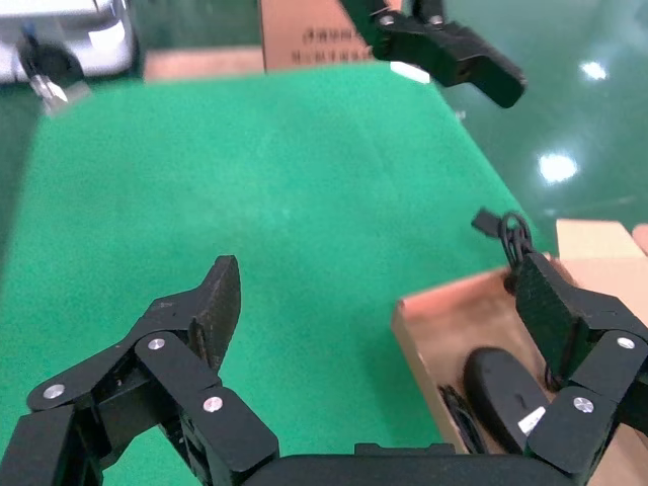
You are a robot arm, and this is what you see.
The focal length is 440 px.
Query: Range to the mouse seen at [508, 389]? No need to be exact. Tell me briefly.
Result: Depth: 36 cm.
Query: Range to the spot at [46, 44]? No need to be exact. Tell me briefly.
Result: Depth: 184 cm.
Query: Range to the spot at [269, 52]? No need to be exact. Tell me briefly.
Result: Depth: 134 cm.
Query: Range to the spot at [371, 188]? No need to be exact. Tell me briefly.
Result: Depth: 57 cm.
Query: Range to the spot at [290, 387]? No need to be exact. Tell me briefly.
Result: Depth: 40 cm.
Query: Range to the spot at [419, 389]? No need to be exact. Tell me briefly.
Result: Depth: 40 cm.
